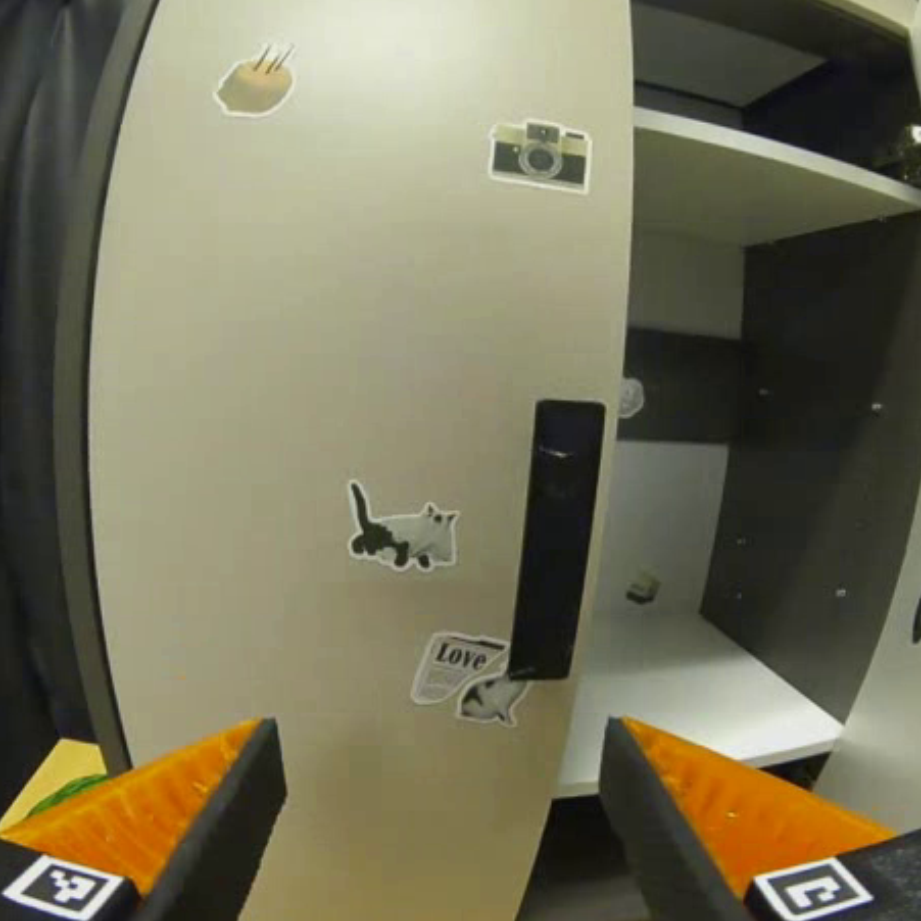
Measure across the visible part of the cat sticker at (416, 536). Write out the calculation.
True size ≈ 4.9 cm
Edges: (353, 519), (453, 547)
Size in the image = √((453 - 353)² + (547 - 519)²) = 104 px
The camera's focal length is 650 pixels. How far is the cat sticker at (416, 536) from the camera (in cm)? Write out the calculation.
Depth = focal length · true size / size in the image = 650 · 4.9 / 104 = 30.6 cm
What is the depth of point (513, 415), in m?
0.296
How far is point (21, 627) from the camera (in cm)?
66.9
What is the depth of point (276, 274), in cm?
27.1
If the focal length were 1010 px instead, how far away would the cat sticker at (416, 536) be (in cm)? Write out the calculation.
Depth = focal length · true size / size in the image = 1010 · 4.9 / 104 = 47.6 cm
